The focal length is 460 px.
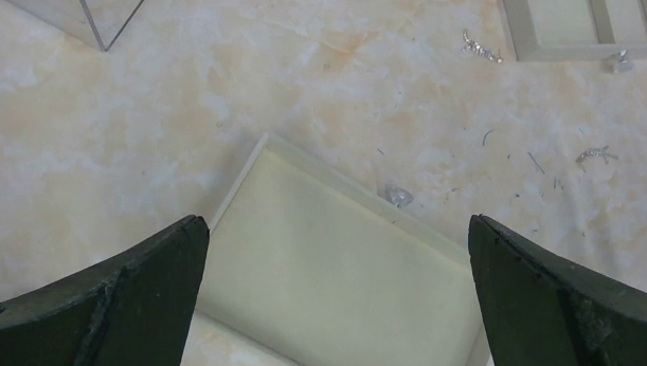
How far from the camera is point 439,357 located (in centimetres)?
35.1

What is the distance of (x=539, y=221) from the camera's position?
40.1cm

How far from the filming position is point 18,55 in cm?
31.3

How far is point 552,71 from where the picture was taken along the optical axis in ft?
1.43

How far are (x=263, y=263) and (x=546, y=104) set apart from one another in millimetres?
304

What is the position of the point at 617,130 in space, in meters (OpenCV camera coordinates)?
(0.294, -0.052, 0.444)

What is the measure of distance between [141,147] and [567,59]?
39.6 centimetres

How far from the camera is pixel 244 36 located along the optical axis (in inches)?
14.12

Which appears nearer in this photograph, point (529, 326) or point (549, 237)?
point (529, 326)

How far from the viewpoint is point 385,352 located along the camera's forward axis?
34.1 cm

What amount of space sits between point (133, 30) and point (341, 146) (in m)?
0.18

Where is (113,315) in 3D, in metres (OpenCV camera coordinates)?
(-0.040, 0.025, 0.089)

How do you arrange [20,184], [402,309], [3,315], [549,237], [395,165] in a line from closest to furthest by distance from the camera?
[3,315] < [20,184] < [402,309] < [395,165] < [549,237]

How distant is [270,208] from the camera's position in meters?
0.34

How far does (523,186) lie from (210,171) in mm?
270

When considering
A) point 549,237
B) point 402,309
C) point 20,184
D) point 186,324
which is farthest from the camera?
point 549,237

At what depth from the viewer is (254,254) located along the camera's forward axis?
12.98 inches

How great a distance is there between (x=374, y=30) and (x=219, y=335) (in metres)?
0.27

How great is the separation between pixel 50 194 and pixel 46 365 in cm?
27.4

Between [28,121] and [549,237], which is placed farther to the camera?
[549,237]

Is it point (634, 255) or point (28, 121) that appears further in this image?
point (634, 255)

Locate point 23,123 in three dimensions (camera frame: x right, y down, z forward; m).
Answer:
(-0.200, -0.040, 0.307)

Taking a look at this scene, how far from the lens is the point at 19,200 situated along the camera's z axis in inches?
11.76
